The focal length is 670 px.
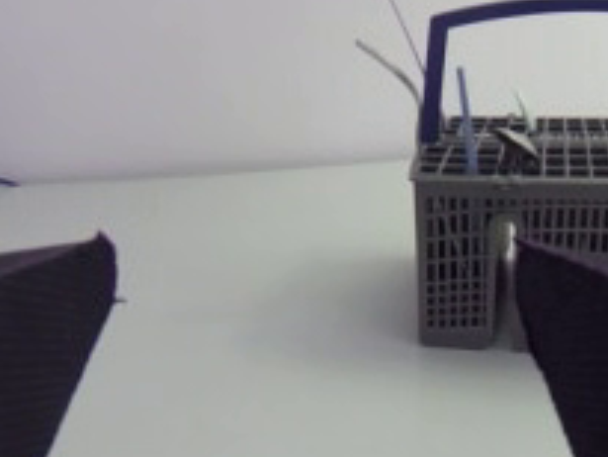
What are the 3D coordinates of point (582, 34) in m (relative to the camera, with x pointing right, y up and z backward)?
(0.358, 0.237, -0.779)

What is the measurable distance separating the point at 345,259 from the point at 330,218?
97mm

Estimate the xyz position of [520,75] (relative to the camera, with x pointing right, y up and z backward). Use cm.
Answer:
(27.2, 18.5, -79.7)

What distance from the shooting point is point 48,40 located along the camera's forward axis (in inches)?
29.46

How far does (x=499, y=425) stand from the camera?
356 millimetres

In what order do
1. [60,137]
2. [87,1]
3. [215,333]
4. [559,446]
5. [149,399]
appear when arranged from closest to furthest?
[559,446] → [149,399] → [215,333] → [87,1] → [60,137]

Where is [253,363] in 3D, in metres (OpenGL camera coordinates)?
(-0.033, -0.090, -0.438)

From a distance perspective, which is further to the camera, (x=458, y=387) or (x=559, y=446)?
(x=458, y=387)

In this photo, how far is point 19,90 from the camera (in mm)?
771

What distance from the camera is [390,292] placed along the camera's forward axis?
1.688ft

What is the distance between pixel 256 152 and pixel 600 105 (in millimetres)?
454

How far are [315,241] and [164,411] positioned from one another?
256mm

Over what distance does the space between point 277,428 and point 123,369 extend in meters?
0.122

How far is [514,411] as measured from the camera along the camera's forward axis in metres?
0.367

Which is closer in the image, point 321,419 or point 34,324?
point 34,324

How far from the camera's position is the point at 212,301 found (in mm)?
520

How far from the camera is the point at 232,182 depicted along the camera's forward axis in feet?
2.518

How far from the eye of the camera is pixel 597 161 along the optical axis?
38.9cm

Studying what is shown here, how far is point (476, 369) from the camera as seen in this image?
0.410 m

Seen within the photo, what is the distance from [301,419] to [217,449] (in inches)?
2.04

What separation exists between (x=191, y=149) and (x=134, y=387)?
0.441 m

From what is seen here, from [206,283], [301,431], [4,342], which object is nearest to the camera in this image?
[4,342]

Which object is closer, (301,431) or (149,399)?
(301,431)
